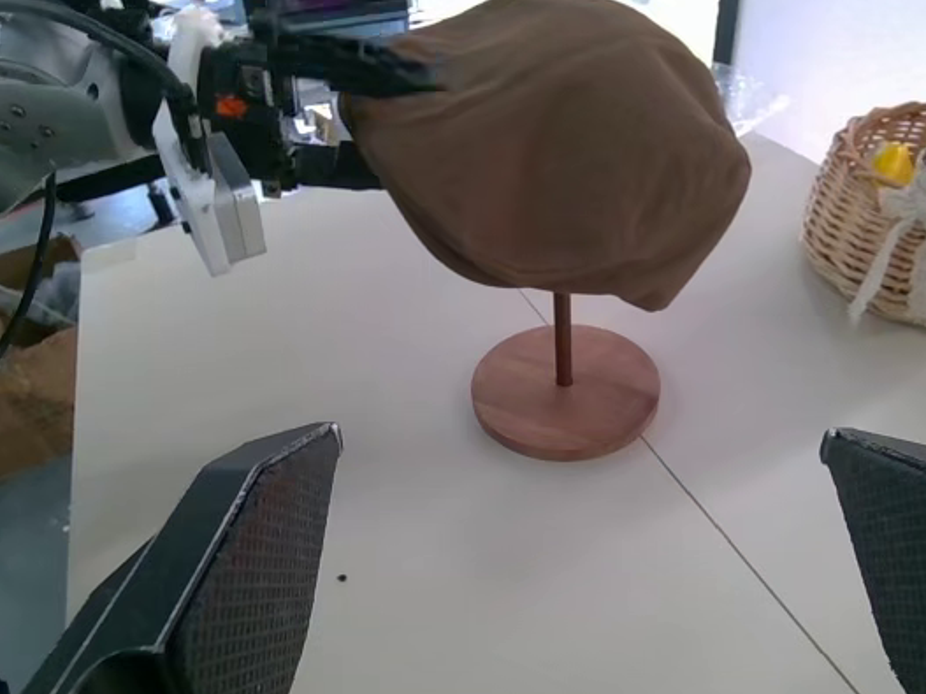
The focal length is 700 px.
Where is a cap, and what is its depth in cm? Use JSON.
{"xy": [554, 137], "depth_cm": 32.9}
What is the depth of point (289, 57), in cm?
30.4
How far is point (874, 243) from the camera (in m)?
0.520
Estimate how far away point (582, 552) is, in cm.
40.9
